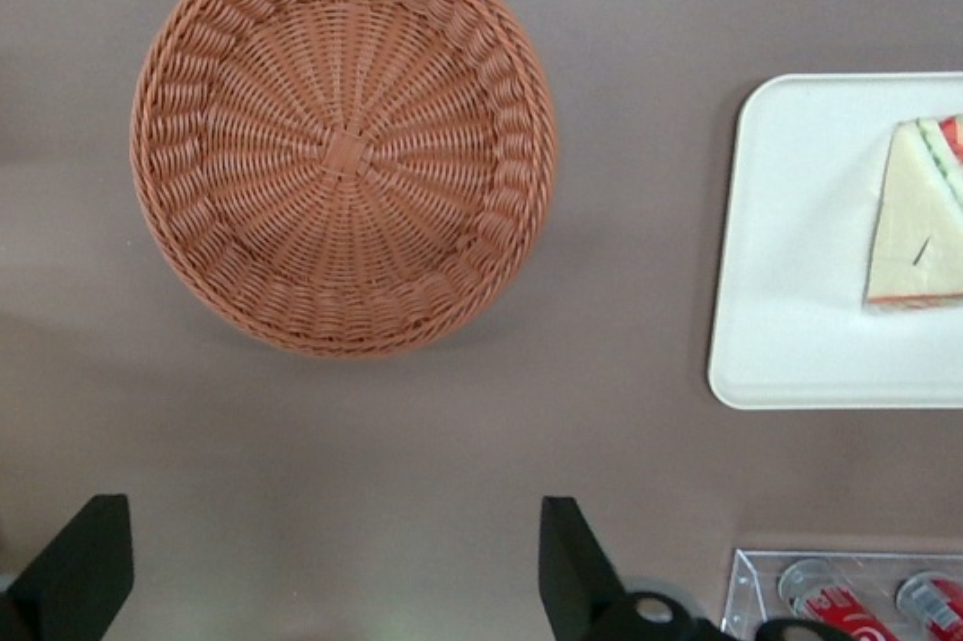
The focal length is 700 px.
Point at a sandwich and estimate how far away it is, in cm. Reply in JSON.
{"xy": [911, 232], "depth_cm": 51.7}
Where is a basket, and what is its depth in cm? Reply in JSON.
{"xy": [344, 140], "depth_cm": 51.7}
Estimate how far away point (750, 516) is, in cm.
61.3
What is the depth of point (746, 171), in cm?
52.5
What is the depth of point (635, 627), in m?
0.100
